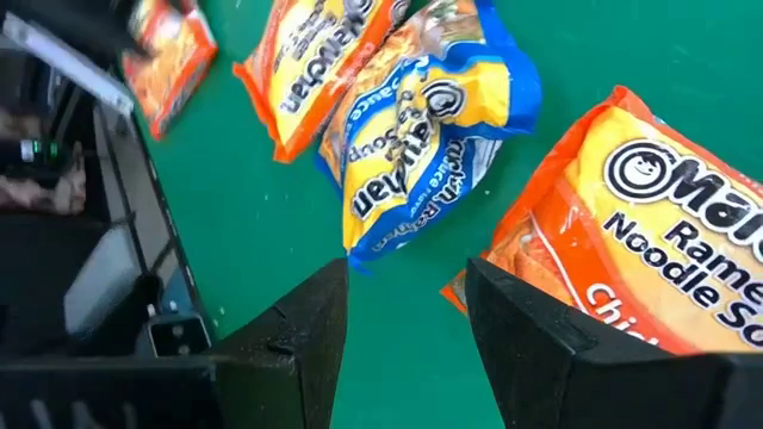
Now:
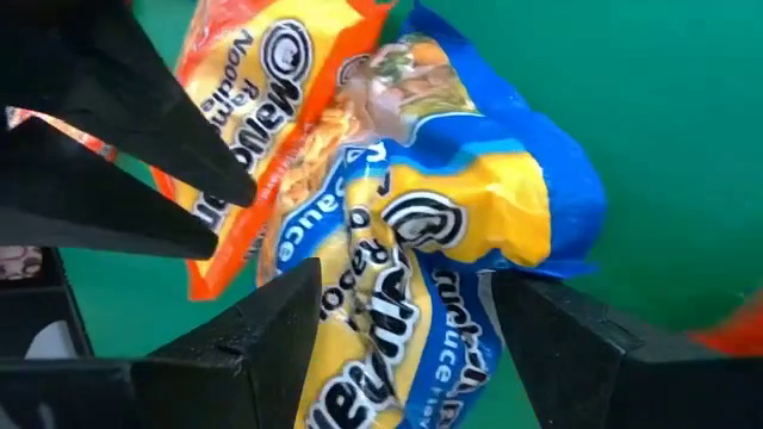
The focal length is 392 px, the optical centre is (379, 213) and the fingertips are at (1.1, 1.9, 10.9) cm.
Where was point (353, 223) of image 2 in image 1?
[403, 97]
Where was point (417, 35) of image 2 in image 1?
out of view
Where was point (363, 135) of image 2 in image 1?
[415, 53]
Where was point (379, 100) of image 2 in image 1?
[429, 32]
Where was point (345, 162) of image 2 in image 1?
[402, 67]
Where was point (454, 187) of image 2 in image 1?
[462, 77]
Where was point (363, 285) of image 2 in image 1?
[402, 129]
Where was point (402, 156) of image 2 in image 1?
[437, 63]
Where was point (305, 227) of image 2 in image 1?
[370, 103]
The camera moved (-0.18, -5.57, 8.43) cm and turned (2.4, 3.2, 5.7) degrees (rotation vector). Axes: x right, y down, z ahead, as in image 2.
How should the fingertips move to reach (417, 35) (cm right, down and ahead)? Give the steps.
Match in image 1: out of view, so can't triangulate
Depth by eye ≈ 13.6 cm
Right of the camera = (x - centre x) · depth / focal length = (417 - 379) · 13.6 / 392 = 1.3 cm
Down from the camera = (y - centre y) · depth / focal length = (35 - 213) · 13.6 / 392 = -6.2 cm
Offset = (right, down, depth) - fingertips = (1.3, -6.2, 13.6) - (1.1, 1.9, 10.9) = (0.2, -8.1, 2.7) cm
Would closing now pinch that exact spot? no
